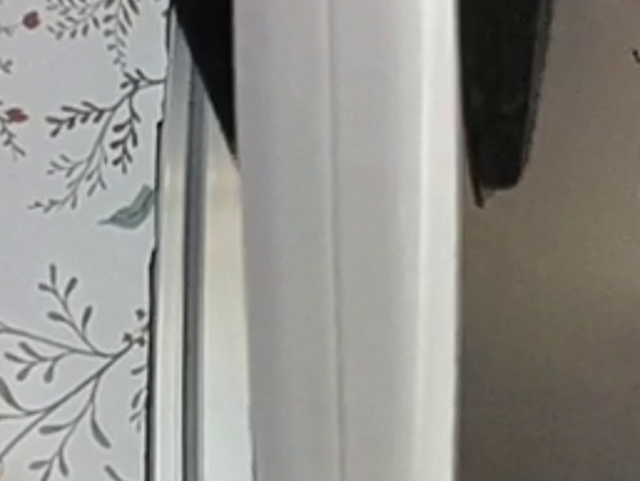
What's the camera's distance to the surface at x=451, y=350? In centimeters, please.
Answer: I'd estimate 6.4 centimeters.
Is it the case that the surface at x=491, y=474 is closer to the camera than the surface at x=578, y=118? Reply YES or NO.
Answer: YES
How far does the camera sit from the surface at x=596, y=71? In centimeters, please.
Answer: Estimated at 57.9 centimeters.
